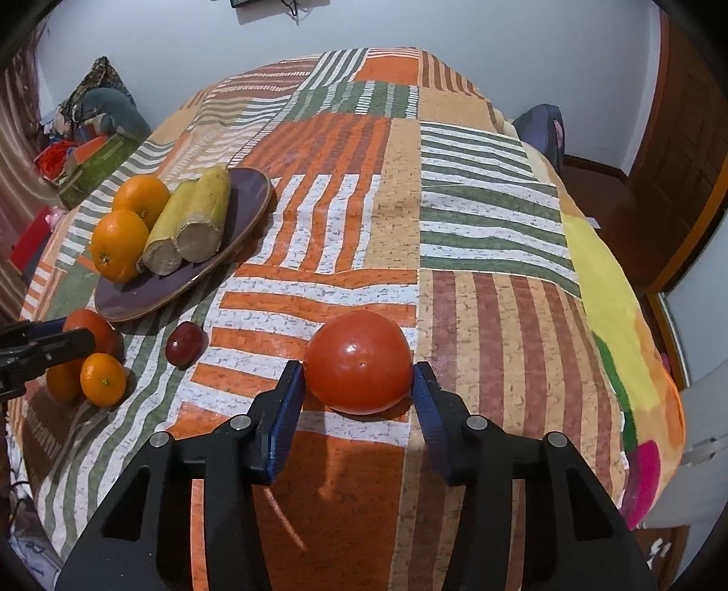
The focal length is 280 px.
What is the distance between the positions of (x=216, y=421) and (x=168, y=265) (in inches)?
5.19

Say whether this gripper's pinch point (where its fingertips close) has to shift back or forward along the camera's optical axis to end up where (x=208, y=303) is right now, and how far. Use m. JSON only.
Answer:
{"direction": "forward", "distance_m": 0.031}

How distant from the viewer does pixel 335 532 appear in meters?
0.087

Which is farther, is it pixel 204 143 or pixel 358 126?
pixel 204 143

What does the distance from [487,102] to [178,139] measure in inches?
21.59

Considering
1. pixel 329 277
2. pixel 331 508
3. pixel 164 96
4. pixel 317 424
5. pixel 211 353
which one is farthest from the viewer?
pixel 164 96

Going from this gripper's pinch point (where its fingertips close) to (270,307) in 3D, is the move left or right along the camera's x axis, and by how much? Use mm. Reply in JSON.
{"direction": "left", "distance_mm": 49}

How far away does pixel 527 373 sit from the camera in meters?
0.117

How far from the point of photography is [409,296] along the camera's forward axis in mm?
150

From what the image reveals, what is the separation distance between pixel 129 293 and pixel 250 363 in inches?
5.96

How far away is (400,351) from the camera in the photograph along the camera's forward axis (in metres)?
0.107

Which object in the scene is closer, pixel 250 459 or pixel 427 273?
pixel 250 459

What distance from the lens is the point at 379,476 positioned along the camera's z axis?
4.11 inches

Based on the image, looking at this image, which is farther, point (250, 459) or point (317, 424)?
point (317, 424)

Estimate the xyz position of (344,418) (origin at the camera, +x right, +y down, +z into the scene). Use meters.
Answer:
(-0.005, 0.054, 0.122)

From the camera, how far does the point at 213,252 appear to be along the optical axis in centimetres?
18.2

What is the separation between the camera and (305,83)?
41.0cm

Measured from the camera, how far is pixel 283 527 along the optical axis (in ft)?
0.284

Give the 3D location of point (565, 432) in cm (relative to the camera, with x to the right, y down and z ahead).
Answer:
(10.3, 6.5, 9.9)

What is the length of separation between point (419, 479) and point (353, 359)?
0.064 metres

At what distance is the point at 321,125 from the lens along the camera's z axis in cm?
30.8

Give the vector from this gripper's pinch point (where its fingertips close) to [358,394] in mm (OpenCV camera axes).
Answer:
(0, -2, -29)

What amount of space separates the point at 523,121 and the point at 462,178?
1.252 metres

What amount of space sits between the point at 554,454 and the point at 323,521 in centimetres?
9.1

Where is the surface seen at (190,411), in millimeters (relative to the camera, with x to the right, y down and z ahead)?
(-85, 57, 119)

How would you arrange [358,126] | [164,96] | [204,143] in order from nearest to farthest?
[358,126] < [204,143] < [164,96]

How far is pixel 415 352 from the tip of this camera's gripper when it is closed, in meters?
0.030
